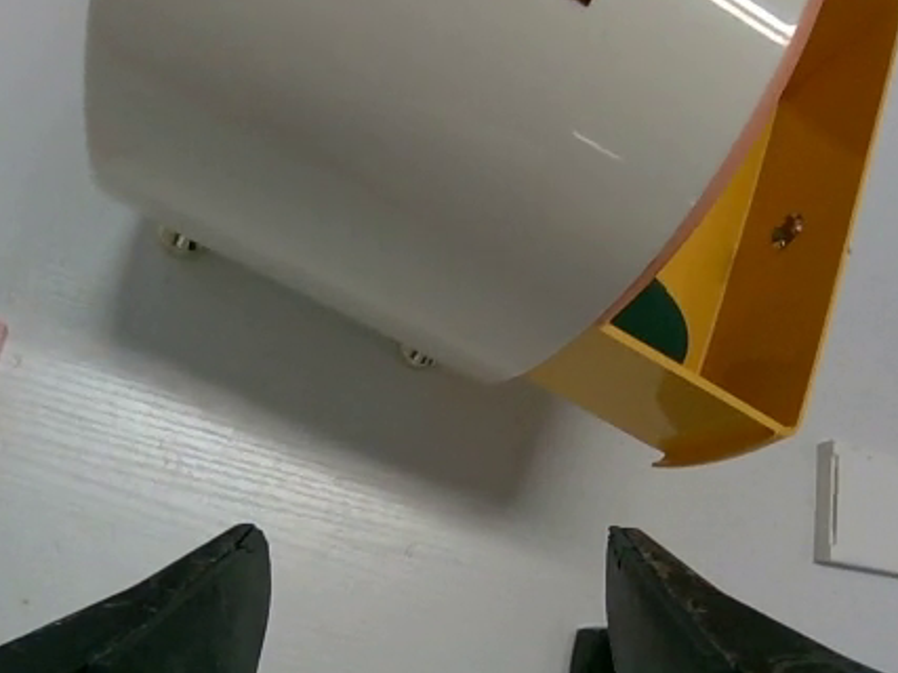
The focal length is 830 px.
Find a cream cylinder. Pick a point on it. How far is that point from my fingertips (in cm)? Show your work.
Where the fingertips would meet: at (433, 544), depth: about 14.9 cm
Cream cylinder: at (459, 137), depth: about 22.3 cm
Ahead = object depth - fingertip depth = 22.3 - 14.9 = 7.4 cm
Right of the fingertips: about 0.4 cm
Down from the fingertips: about -10.2 cm
Total distance = sqrt(ahead^2 + right^2 + down^2) = sqrt(7.4^2 + 0.4^2 + (-10.2)^2) = 12.6 cm
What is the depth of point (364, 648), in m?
0.397
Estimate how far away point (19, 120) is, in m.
0.373
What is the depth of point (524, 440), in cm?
44.7
